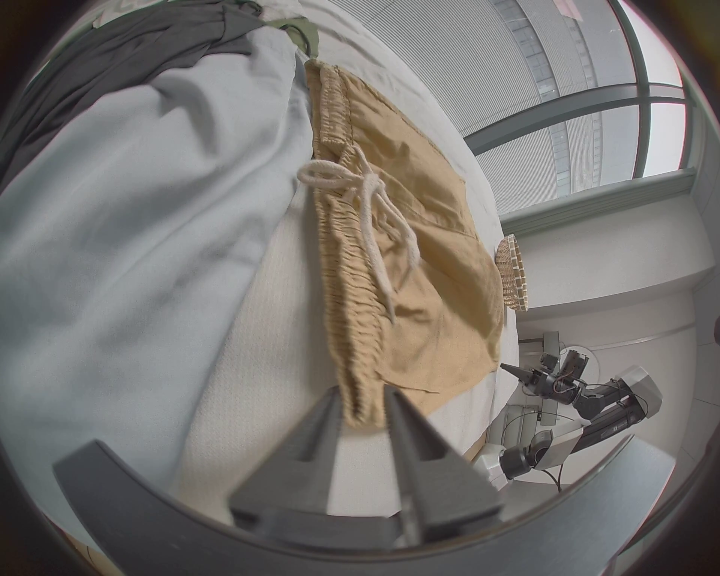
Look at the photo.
> Check which of the spot at (505, 195) and the spot at (356, 266) is farther from the camera.
That's the spot at (505, 195).
> Please tell me the depth of the spot at (488, 171) as seen from the camera. Round it.
Approximately 1.21m.
> How far back from the lens is the spot at (209, 419)? Round it.
0.07m, roughly.
> How far off is the spot at (241, 330) from whoever took this picture? Round it.
Roughly 0.09m from the viewpoint.
> How far would I have to move to get from the spot at (241, 330) to the spot at (209, 419) in a straight line? Round it.
roughly 0.05m
